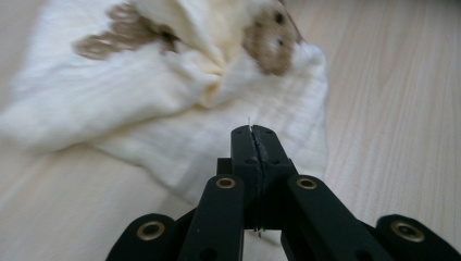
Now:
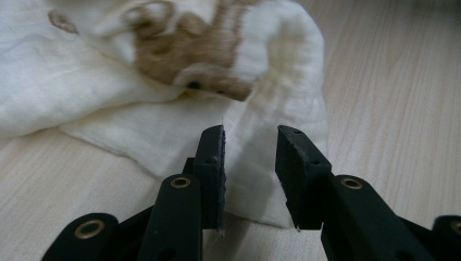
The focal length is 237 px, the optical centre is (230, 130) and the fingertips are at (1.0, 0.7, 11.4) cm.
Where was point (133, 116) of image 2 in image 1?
[148, 131]
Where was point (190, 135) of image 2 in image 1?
[199, 149]
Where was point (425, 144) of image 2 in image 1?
[416, 156]
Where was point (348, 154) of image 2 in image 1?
[342, 168]
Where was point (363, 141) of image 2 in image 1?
[357, 155]
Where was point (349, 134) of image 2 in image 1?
[343, 148]
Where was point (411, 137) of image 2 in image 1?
[402, 150]
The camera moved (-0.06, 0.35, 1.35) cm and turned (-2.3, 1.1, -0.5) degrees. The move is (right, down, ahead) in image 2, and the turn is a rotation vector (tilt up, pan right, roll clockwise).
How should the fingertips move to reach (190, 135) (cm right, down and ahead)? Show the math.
Same point in image 1: (199, 149)
Lens distortion: small
Corrected for the turn = (199, 149) rotated by (2.3, -1.1, 0.5) degrees = (194, 139)
Parallax in x = 194 - 190 = 4 px, too small to triangulate
Depth by eye ≈ 10.6 cm
Right of the camera = (x - centre x) · depth / focal length = (190 - 230) · 10.6 / 237 = -1.8 cm
Down from the camera = (y - centre y) · depth / focal length = (135 - 130) · 10.6 / 237 = 0.2 cm
Offset = (right, down, depth) - fingertips = (-1.8, 0.2, 10.6) - (1.0, 0.7, 11.4) = (-2.8, -0.5, -0.8) cm
Would the fingertips close on that exact spot? maybe
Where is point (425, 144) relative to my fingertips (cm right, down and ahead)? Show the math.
Same point in image 1: (416, 156)
Lens distortion: small
Corrected for the turn = (416, 156) rotated by (2.3, -1.1, 0.5) degrees = (408, 148)
Parallax in x = 408 - 425 = -17 px
Pixels from centre = 408 - 230 = 178 px
Depth = (focal length · move right - pixels from centre · move ahead) / parallax = (237 · (-0.06) - 178 · 1.35) / (-17) = (-14.22 - 240.3) / (-17) = -254.52 / (-17) = 15.0 cm
Right of the camera = (x - centre x) · depth / focal length = (425 - 230) · 15.0 / 237 = 12.3 cm
Down from the camera = (y - centre y) · depth / focal length = (144 - 130) · 15.0 / 237 = 0.9 cm
Offset = (right, down, depth) - fingertips = (12.3, 0.9, 15.0) - (1.0, 0.7, 11.4) = (11.3, 0.2, 3.6) cm
Would the fingertips close on that exact spot? no
